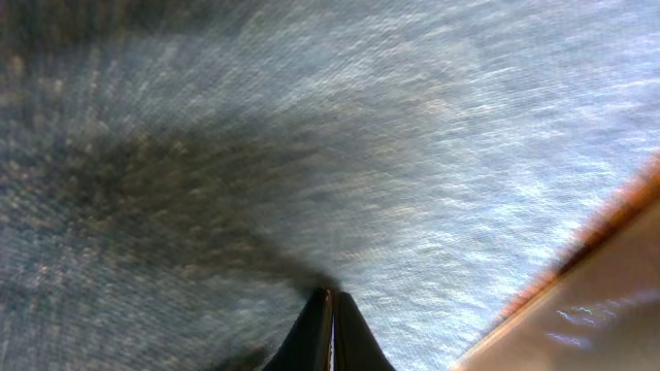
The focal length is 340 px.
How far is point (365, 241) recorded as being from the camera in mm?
94

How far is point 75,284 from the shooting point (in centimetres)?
7.9

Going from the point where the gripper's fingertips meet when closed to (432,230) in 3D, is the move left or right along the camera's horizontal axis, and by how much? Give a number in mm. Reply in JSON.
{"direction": "right", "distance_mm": 30}

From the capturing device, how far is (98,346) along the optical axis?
8.6cm

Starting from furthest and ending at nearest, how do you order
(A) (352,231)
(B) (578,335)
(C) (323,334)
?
(B) (578,335), (A) (352,231), (C) (323,334)

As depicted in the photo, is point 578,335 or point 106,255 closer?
point 106,255

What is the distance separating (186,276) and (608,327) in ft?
0.774

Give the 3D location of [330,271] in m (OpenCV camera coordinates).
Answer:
(0.000, 0.024, 0.094)

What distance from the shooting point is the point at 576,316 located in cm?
20.3

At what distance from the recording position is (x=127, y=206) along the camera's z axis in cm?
7.6

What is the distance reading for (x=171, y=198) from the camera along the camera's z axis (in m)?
0.077

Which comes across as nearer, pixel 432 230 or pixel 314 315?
pixel 314 315

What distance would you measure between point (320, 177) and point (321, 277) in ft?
0.098

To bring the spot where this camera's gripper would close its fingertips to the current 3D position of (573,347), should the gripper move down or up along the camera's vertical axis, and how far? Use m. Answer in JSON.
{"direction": "down", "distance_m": 0.065}

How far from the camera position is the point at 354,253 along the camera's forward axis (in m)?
0.094

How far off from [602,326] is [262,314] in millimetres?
212

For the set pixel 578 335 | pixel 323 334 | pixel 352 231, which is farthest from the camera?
pixel 578 335

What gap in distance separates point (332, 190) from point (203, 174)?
3.1 cm

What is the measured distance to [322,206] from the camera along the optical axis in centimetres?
8.7

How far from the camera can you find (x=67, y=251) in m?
0.076

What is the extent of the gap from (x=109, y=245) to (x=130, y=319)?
0.022 m

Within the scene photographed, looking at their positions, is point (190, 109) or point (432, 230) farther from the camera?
point (432, 230)

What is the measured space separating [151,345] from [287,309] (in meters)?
0.037

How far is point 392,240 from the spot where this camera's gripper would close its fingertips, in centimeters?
2.6

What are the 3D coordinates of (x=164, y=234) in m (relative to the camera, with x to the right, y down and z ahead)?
(-0.040, 0.011, 0.080)

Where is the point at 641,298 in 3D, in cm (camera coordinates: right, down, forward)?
(17.8, 6.4, 19.0)

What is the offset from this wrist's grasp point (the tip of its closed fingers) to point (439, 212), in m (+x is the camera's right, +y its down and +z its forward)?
(0.032, -0.026, 0.001)
